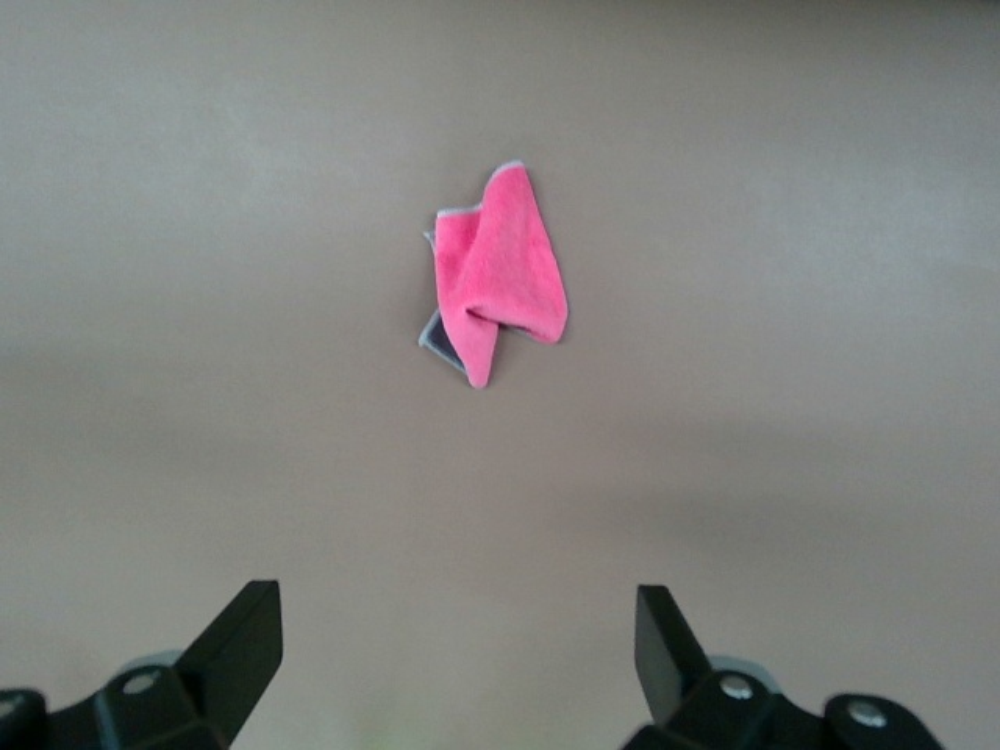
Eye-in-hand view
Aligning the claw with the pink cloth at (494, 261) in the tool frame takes 0.6 centimetres to the right and 11.7 centimetres up.
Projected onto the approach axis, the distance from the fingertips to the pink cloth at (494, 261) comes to 36.8 centimetres.
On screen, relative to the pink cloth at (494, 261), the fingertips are lower.
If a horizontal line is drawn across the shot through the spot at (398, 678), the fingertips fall above it.
